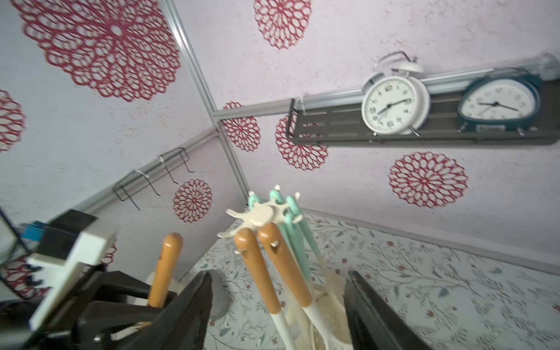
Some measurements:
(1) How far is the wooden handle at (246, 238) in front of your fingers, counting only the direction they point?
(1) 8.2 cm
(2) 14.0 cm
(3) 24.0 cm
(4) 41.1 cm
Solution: (1)
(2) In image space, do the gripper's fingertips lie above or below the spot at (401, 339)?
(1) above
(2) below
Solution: (1)
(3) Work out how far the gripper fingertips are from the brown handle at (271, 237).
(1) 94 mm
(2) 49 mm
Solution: (1)
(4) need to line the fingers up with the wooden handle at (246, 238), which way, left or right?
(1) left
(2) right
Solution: (1)
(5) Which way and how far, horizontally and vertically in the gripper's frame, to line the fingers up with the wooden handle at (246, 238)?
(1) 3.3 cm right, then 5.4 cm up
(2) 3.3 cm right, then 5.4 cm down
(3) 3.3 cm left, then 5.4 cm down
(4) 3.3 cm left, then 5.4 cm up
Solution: (3)
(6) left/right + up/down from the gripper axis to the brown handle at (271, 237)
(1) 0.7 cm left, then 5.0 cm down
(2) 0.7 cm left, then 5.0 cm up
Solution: (1)
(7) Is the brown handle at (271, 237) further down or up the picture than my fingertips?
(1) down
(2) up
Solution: (2)
